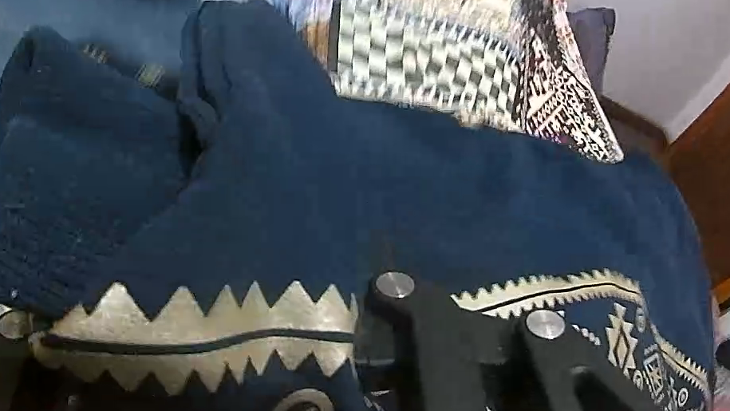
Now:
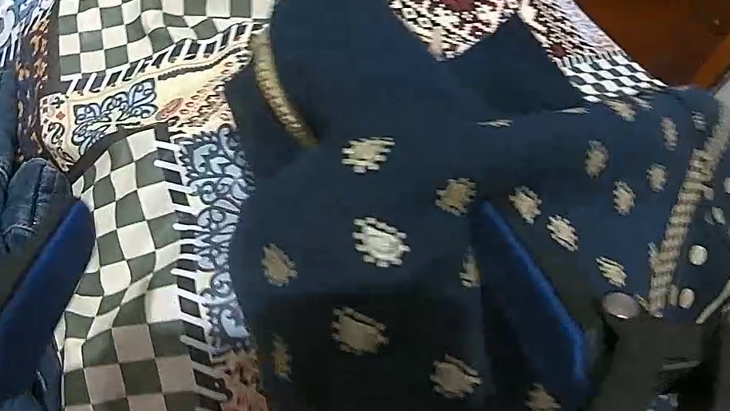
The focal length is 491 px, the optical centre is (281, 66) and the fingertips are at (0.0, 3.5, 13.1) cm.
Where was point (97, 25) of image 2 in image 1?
[367, 49]
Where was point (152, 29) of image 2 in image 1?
[409, 71]
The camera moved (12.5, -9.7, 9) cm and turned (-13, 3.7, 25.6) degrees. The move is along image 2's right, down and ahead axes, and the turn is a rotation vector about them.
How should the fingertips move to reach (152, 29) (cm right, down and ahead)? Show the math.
Same point in image 1: (409, 71)
Lens distortion: small
With the camera's turn undone = (409, 71) rotated by (13, -3.7, -25.6) degrees = (345, -88)
Shift in x = 345 - 152 = 193 px
Pixels from centre = 345 - 281 = 64 px
Depth = (focal length * move right - pixels from centre * move ahead) / shift = (491 * 12.5 - 64 * 9) / 193 = (6137.5 - 576) / 193 = 5561.5 / 193 = 28.8 cm
Right of the camera: about -7.8 cm
Down from the camera: about -2.3 cm
From the fingertips = (right, down, depth) - fingertips = (-7.8, -2.3, 28.8) - (0.0, 3.5, 13.1) = (-7.8, -5.8, 15.7) cm
Is that point where the fingertips would close? no
